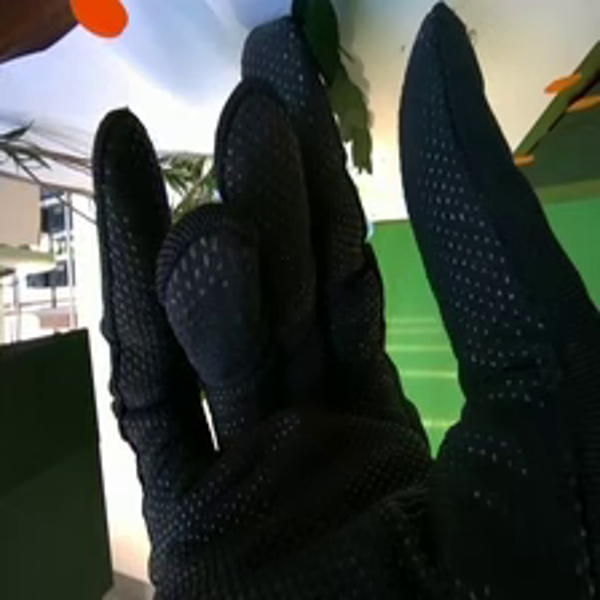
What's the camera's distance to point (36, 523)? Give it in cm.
It's roughly 54.1 cm from the lens.
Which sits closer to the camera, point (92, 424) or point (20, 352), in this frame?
Going with point (20, 352).
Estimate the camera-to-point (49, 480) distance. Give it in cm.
Somewhere near 56.1 cm.
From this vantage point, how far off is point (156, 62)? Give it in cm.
11.6 cm or so.
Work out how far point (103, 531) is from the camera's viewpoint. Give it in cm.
Around 62.9 cm.
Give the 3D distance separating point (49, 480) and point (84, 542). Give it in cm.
~9.8 cm
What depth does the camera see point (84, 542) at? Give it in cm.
That's 59.9 cm.
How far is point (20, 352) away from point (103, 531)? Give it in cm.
Looks like 25.5 cm.
